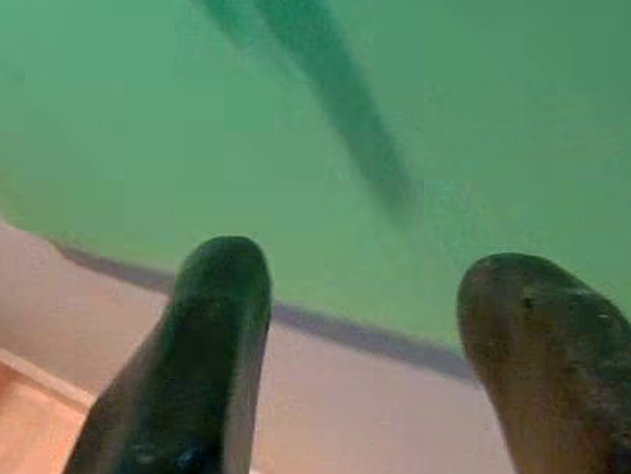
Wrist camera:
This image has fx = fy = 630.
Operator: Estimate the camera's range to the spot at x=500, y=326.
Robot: Approximately 0.086 m
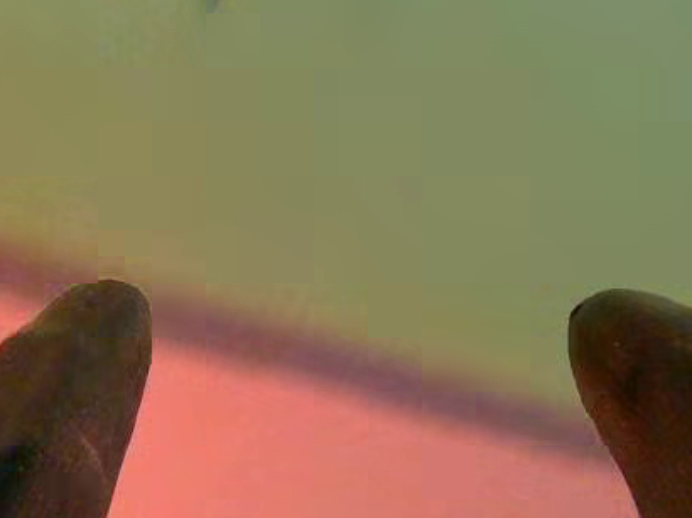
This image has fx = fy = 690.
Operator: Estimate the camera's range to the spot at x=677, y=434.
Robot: Approximately 0.077 m
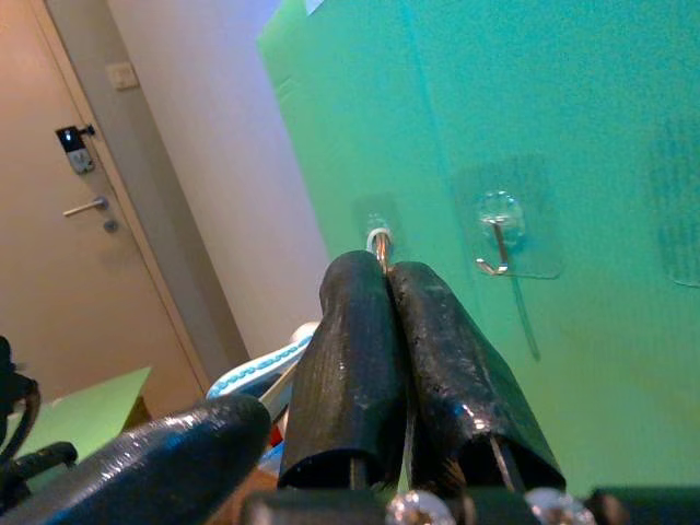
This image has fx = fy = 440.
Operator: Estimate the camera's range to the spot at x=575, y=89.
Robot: Approximately 0.145 m
